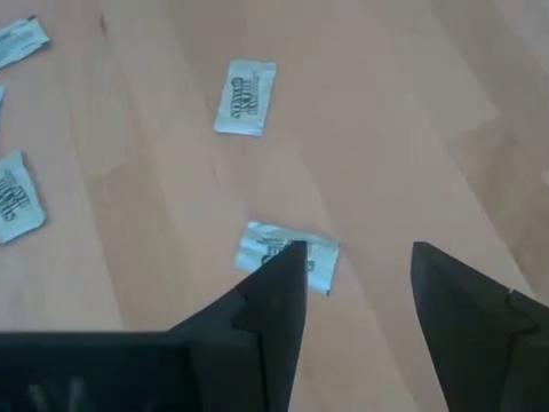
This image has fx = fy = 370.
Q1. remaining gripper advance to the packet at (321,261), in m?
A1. Estimated 0.109 metres.

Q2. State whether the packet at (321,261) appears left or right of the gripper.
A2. I'm going with left.

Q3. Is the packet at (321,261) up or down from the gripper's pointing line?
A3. The gripper should go down.

